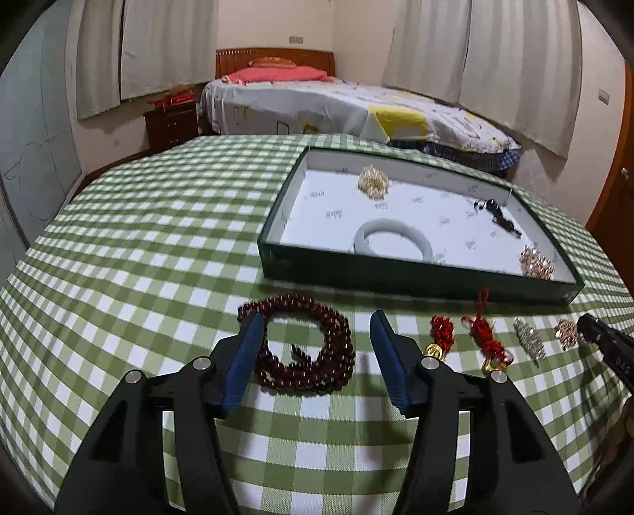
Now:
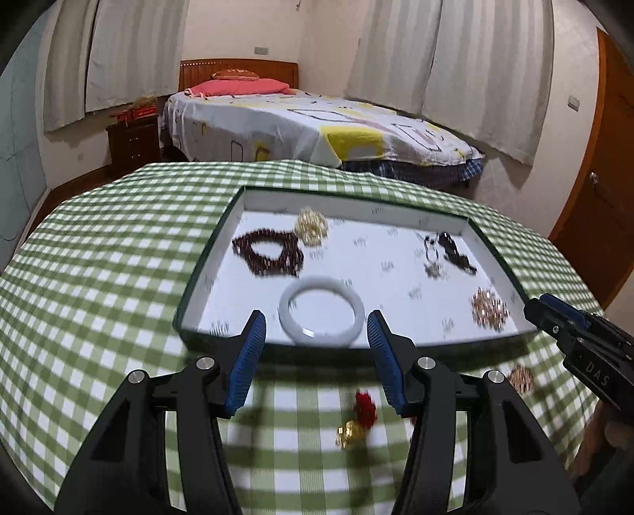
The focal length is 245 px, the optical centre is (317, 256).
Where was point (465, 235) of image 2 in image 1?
[509, 204]
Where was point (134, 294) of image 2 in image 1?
[200, 233]
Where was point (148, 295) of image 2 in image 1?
[217, 233]
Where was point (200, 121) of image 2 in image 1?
[242, 105]
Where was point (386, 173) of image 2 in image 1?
[430, 153]
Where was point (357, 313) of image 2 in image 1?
[426, 251]
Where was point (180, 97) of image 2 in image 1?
[218, 84]
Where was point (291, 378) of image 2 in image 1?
[369, 304]
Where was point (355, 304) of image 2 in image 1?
[422, 245]
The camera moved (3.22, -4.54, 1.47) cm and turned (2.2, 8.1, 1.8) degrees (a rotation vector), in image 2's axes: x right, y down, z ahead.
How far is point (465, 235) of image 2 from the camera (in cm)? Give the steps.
In image 1: (509, 204)
Lens distortion: too large to triangulate
Depth by eye ~ 32.5 cm
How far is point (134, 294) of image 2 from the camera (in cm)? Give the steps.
In image 1: (200, 233)
Lens distortion: too large to triangulate
Depth by eye ~ 17.9 cm
